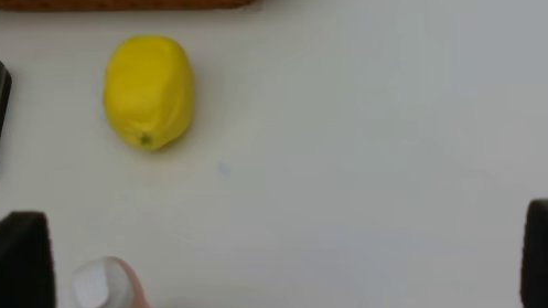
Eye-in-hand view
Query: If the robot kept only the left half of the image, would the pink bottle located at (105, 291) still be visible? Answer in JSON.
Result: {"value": "yes"}
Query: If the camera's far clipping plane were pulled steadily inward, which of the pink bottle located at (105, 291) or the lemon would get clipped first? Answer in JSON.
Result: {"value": "the lemon"}
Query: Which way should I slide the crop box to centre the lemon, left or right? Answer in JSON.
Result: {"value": "left"}
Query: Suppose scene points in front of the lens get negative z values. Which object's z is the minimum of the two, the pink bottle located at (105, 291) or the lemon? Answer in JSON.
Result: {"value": "the lemon"}
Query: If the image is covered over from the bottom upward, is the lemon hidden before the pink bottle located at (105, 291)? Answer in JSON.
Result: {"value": "no"}
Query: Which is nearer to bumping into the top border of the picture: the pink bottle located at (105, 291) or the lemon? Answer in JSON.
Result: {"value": "the lemon"}
